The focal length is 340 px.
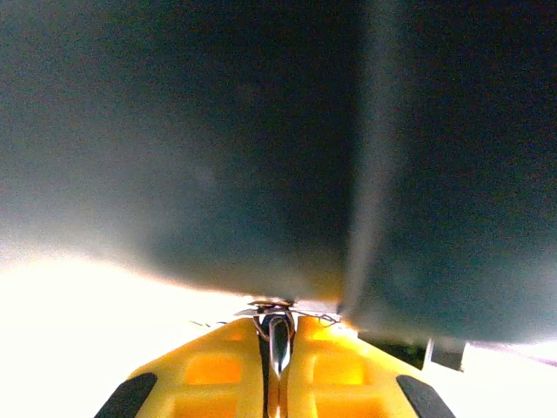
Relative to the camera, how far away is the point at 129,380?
61mm

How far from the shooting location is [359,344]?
0.249 feet

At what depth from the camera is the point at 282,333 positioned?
0.262 feet

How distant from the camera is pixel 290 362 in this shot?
67 millimetres

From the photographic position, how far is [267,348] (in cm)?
7.3

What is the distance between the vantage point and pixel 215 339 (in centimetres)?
7.7

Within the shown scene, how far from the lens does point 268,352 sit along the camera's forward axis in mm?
72

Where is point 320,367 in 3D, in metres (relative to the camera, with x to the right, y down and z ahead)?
(0.010, 0.031, 0.069)

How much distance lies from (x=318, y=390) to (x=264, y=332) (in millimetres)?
23

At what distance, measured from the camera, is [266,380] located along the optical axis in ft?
0.221

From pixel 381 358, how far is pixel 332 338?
0.50 inches

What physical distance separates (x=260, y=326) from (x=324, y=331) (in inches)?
0.61

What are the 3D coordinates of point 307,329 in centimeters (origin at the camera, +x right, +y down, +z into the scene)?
(0.8, 2.9, 8.3)

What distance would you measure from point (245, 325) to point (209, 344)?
0.042 feet

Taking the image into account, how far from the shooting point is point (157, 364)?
2.61 inches

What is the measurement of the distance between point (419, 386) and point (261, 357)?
0.030 meters

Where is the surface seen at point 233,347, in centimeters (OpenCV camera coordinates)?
(-0.8, 2.9, 7.3)

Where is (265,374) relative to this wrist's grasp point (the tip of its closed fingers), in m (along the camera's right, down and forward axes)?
(-0.002, -0.001, -0.025)

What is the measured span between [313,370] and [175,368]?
2.8 centimetres

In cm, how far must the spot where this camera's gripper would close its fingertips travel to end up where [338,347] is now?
2.5
